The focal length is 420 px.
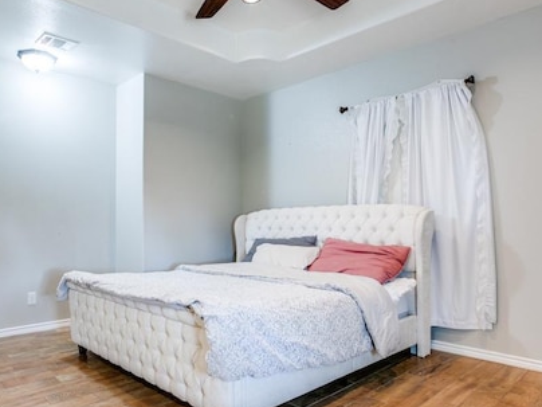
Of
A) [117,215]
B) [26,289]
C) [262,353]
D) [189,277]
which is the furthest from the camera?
[117,215]

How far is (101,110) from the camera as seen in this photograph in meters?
4.39

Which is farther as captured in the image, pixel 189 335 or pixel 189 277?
pixel 189 277

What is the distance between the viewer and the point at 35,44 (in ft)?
11.2

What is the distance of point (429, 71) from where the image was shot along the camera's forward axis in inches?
144

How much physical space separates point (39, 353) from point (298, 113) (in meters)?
3.36

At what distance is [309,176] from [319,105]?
73 centimetres

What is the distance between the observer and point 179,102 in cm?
447

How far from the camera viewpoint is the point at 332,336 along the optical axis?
230 cm

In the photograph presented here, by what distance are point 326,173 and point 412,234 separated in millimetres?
1230

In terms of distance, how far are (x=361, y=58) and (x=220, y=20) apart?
1.32 meters

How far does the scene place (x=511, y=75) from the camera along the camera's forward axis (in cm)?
327

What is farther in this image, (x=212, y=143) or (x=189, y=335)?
(x=212, y=143)

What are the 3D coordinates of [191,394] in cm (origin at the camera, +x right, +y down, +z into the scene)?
(-39, 93, 199)

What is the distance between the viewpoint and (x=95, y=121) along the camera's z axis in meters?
4.33

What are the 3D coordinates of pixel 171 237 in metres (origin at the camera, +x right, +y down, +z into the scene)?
(-1.06, 0.36, 4.30)

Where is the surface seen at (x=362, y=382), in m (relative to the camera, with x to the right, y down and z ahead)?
(0.58, 1.15, 2.73)

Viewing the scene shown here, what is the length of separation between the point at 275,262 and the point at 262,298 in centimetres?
150

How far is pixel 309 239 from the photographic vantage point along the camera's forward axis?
12.7 feet

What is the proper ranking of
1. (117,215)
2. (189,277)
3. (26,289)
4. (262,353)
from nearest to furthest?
(262,353), (189,277), (26,289), (117,215)

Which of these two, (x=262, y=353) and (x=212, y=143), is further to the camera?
(x=212, y=143)

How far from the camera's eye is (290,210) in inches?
168

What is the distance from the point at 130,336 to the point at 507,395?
7.39 feet
